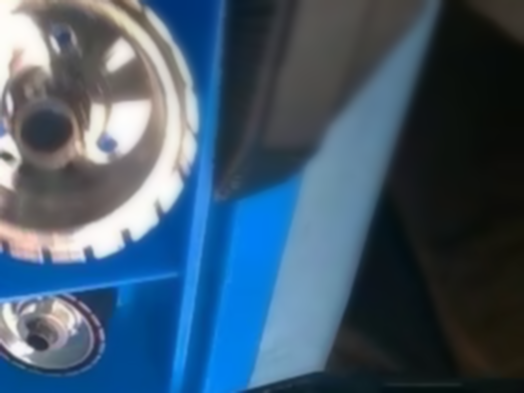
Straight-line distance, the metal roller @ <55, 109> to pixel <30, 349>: 108 millimeters.
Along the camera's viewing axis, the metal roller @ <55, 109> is 100 millimeters out.
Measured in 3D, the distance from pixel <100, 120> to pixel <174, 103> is 11 millimeters.
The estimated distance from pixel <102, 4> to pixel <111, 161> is 22 millimeters.
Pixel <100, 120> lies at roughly 103 millimeters from the camera.
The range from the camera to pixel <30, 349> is 189 millimeters.
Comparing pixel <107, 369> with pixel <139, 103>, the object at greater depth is pixel <107, 369>.
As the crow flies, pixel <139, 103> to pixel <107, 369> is 124 millimeters.
